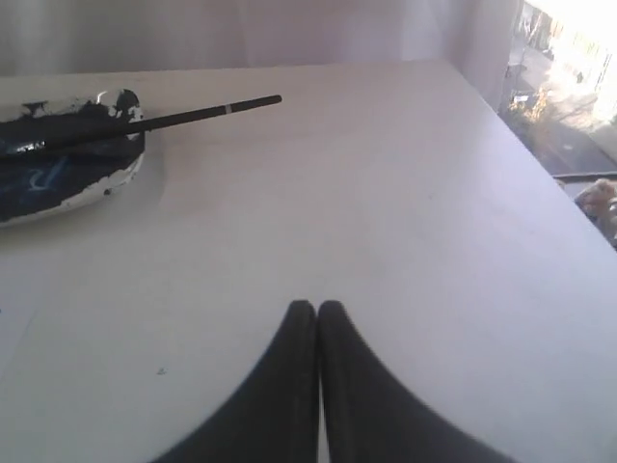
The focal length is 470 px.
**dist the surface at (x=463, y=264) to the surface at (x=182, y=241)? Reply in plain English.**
Around 22.2 cm, point to point.

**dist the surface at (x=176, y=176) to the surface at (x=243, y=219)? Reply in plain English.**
Around 10.1 cm, point to point.

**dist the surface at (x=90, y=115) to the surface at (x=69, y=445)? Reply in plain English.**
Around 40.4 cm, point to point.

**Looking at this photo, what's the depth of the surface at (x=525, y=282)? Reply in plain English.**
Around 35.3 cm.

